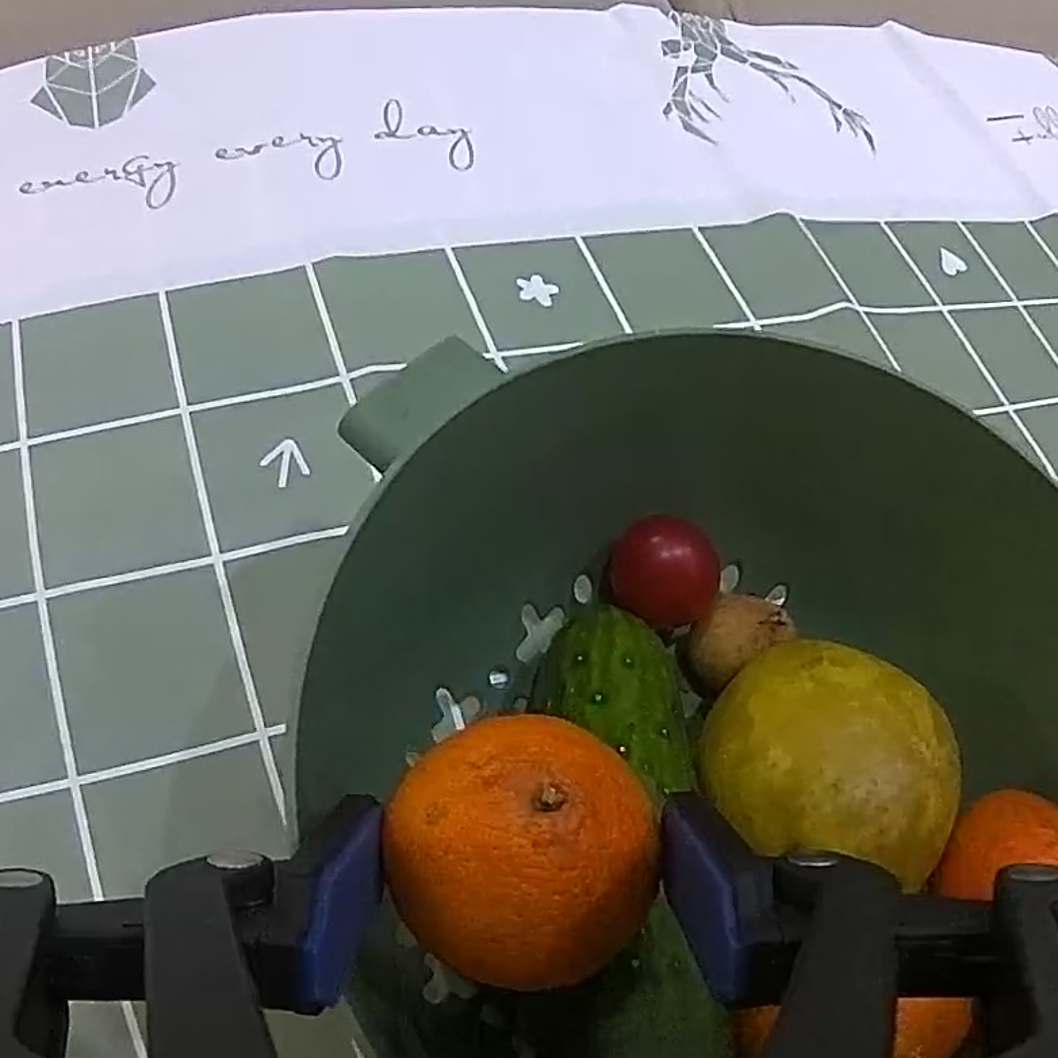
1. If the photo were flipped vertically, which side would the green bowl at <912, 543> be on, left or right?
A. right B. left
A.
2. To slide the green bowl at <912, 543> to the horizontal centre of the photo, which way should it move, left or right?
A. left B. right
A.
